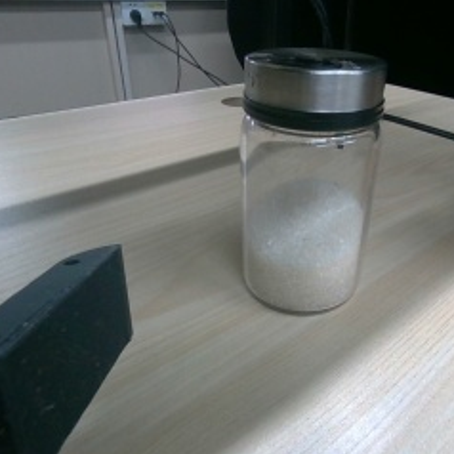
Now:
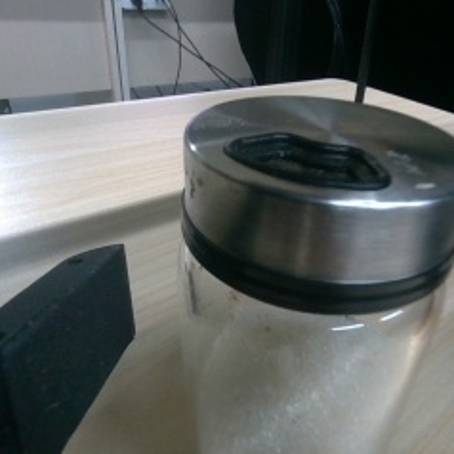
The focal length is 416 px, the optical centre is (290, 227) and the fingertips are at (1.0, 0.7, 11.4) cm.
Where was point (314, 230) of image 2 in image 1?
[309, 85]
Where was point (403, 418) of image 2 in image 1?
[363, 273]
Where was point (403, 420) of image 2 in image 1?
[363, 274]
